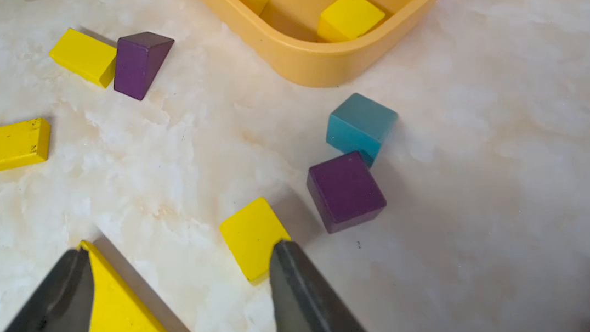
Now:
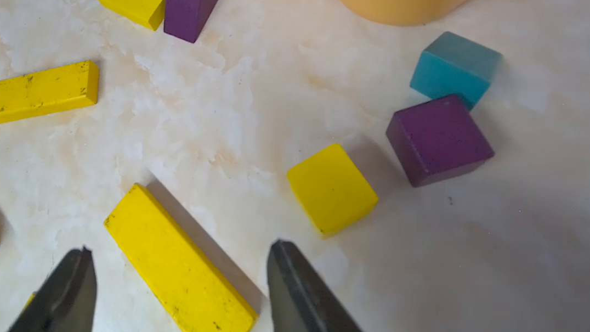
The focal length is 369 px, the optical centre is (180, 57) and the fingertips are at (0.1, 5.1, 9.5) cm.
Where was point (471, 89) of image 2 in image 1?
[369, 147]
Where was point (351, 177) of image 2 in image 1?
[273, 228]
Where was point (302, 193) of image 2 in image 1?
[233, 245]
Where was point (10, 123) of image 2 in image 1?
out of view
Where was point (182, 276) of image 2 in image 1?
[124, 331]
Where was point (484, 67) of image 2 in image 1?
[379, 127]
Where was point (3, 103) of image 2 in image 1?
out of view
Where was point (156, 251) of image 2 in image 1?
[100, 308]
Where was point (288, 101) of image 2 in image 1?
[225, 155]
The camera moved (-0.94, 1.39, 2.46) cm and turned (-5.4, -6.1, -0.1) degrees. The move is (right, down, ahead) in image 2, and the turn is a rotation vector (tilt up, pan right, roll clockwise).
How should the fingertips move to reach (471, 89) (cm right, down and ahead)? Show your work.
Same point in image 1: (369, 147)
Lens distortion: small
Without the rotation = (369, 147) rotated by (5.4, 6.1, 0.1) degrees = (417, 116)
Parallax in x = 417 - 471 = -54 px
Pixels from centre = 417 - 180 = 237 px
Depth = (focal length * move right - pixels from centre * move ahead) / parallax = (369 * (-0.94) - 237 * 2.46) / (-54) = (-346.86 - 583.02) / (-54) = -929.88 / (-54) = 17.2 cm
Right of the camera = (x - centre x) * depth / focal length = (471 - 180) * 17.2 / 369 = 13.6 cm
Down from the camera = (y - centre y) * depth / focal length = (89 - 57) * 17.2 / 369 = 1.5 cm
Offset = (right, down, depth) - fingertips = (13.6, 1.5, 17.2) - (0.1, 5.1, 9.5) = (13.5, -3.6, 7.7) cm
Between the fingers? no
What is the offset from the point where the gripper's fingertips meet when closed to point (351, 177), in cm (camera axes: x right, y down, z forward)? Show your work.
Same point in image 1: (273, 228)
Lens distortion: small
Without the rotation = (273, 228) rotated by (5.4, 6.1, 0.1) degrees = (311, 192)
Parallax in x = 311 - 351 = -40 px
Pixels from centre = 311 - 180 = 131 px
Depth = (focal length * move right - pixels from centre * move ahead) / parallax = (369 * (-0.94) - 131 * 2.46) / (-40) = (-346.86 - 322.26) / (-40) = -669.12 / (-40) = 16.7 cm
Right of the camera ≈ 7.7 cm
Down from the camera ≈ 5.1 cm
Offset = (right, down, depth) - fingertips = (7.7, 5.1, 16.7) - (0.1, 5.1, 9.5) = (7.6, 0.0, 7.2) cm
Between the fingers? no
